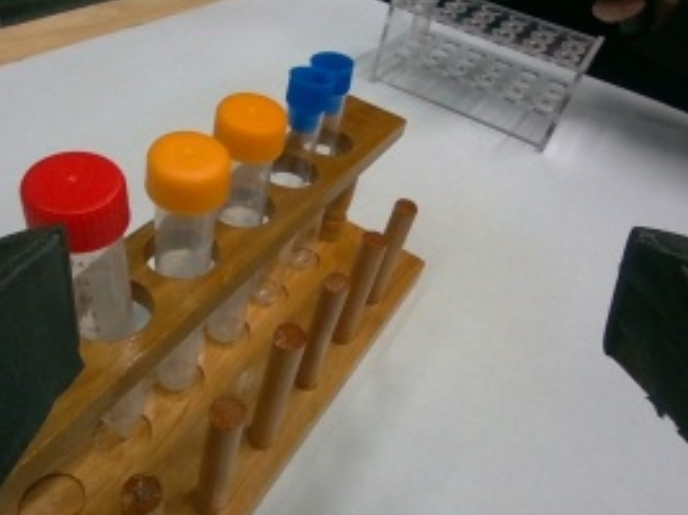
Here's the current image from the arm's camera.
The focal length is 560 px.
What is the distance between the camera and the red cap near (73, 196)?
116 mm
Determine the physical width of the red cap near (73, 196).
21 mm
